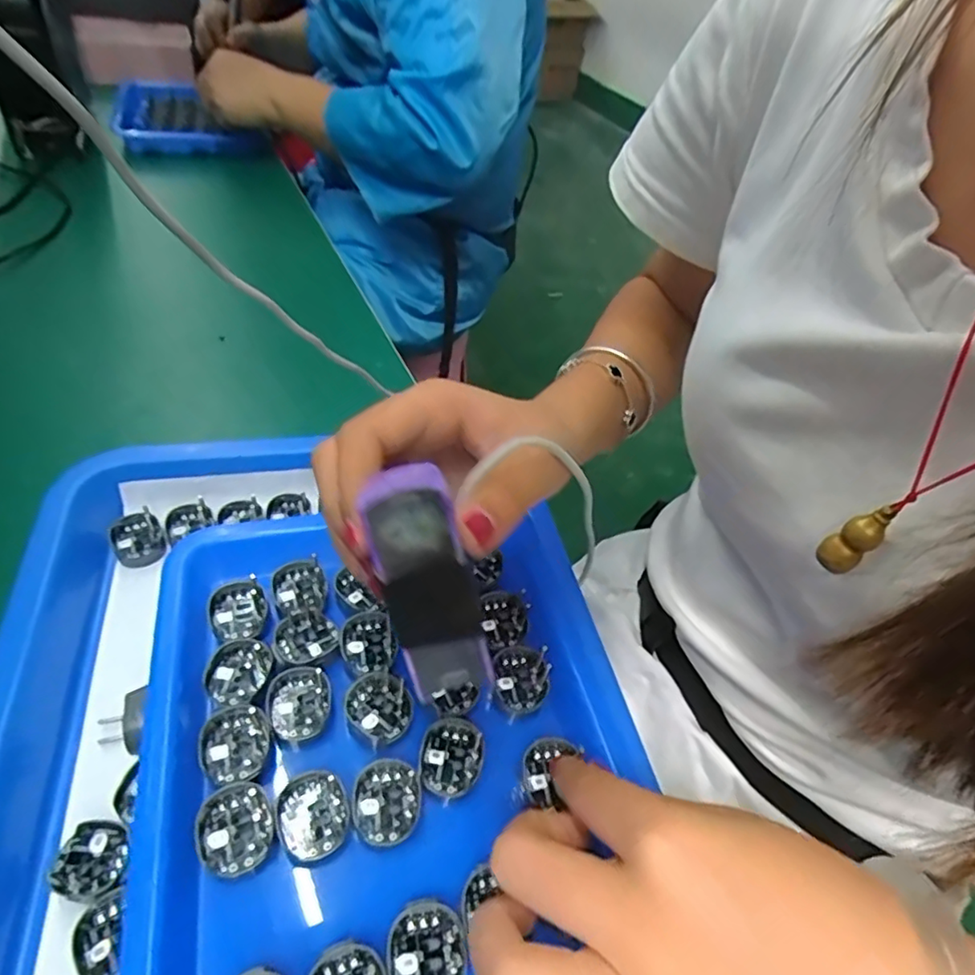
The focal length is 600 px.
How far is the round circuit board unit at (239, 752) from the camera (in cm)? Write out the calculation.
Endpoints: (236, 705), (236, 782)
True size: about 2.9 cm
Apparent size = 782 - 705 = 77 px
Depth = focal length * true size / apparent size = 600 * 2.9 / 77 = 22.6 cm
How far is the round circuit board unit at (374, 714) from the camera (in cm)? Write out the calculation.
Endpoints: (378, 671), (378, 746)
True size: about 3.1 cm
Apparent size = 746 - 671 = 75 px
Depth = focal length * true size / apparent size = 600 * 3.1 / 75 = 24.8 cm
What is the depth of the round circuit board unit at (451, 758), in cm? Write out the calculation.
Endpoints: (448, 717), (448, 801)
True size: about 3.3 cm
Apparent size = 801 - 717 = 84 px
Depth = focal length * true size / apparent size = 600 * 3.3 / 84 = 23.6 cm
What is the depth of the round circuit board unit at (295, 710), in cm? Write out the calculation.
Endpoints: (297, 667), (297, 745)
True size: about 3.2 cm
Apparent size = 745 - 667 = 78 px
Depth = focal length * true size / apparent size = 600 * 3.2 / 78 = 24.6 cm
